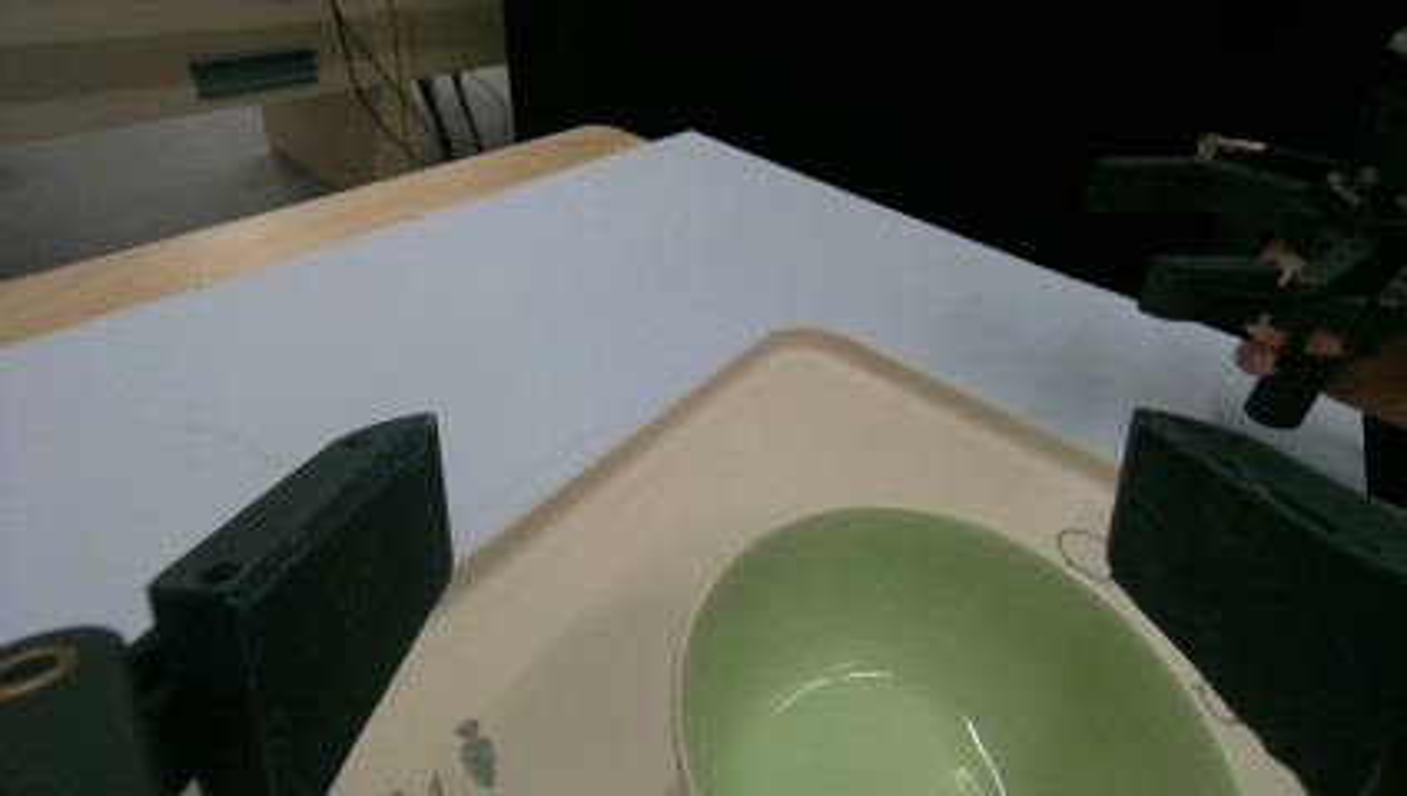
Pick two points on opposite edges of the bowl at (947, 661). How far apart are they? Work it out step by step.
True size ≈ 11.1 cm
Edge pixels: (685, 653), (1153, 653)
Size in pixels = 1153 - 685 = 468 px
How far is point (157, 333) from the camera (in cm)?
31.6
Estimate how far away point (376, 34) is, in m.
1.357
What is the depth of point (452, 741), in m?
0.197
